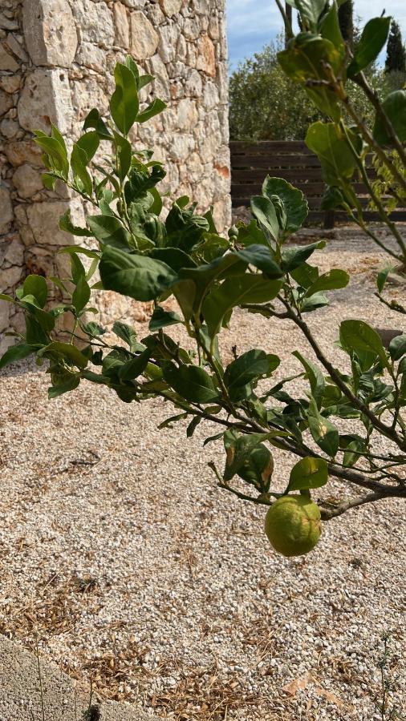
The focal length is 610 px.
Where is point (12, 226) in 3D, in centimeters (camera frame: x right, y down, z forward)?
(-127, -90, 406)

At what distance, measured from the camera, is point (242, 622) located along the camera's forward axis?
6.87 feet

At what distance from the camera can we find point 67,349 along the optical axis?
77 centimetres

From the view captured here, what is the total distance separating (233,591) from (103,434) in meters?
1.37

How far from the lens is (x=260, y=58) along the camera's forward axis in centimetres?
1116

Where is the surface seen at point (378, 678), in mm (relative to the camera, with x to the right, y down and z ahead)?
(539, 978, 1869)

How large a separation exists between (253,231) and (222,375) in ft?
0.60

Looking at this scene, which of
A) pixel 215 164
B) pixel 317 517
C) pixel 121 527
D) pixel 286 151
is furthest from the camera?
pixel 286 151

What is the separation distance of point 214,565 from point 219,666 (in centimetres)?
47

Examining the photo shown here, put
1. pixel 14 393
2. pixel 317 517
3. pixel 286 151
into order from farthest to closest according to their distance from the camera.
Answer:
pixel 286 151 > pixel 14 393 > pixel 317 517

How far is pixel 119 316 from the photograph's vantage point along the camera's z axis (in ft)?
14.4

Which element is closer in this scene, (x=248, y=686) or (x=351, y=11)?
(x=248, y=686)

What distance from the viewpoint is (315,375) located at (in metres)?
0.91

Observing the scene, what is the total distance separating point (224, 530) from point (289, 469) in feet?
2.07

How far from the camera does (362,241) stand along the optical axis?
8.03 m

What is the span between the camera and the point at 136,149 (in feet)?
14.3

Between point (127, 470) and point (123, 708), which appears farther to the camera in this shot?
point (127, 470)

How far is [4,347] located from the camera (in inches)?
162

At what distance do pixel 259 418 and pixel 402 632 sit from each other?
1.53m

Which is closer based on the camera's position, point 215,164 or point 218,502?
point 218,502

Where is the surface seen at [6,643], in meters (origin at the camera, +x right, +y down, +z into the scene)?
(-0.65, 0.94, 2.02)

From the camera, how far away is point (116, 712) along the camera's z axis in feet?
5.84

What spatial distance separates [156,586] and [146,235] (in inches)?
73.6
